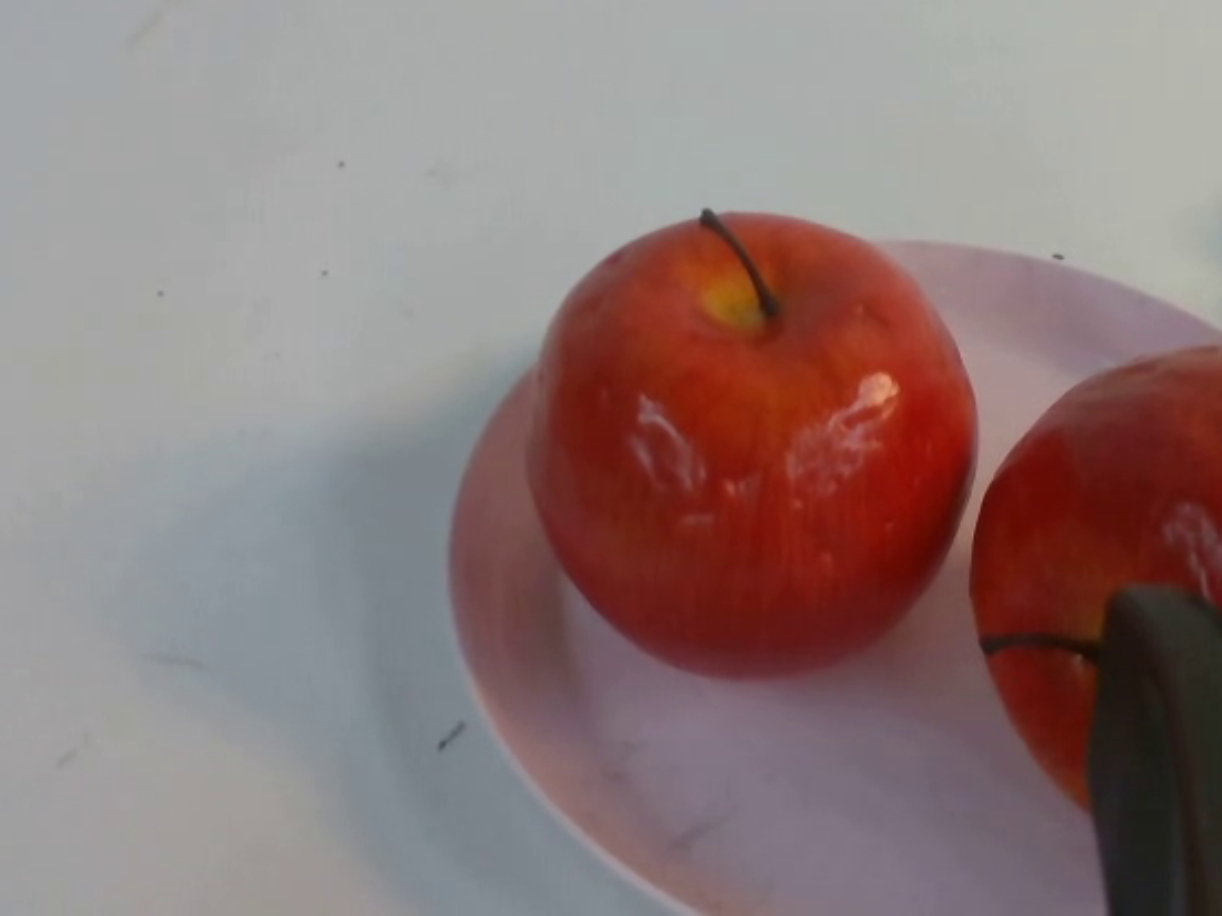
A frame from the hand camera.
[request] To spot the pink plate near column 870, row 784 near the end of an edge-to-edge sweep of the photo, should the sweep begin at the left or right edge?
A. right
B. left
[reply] B
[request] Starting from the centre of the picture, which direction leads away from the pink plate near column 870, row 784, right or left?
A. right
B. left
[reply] B
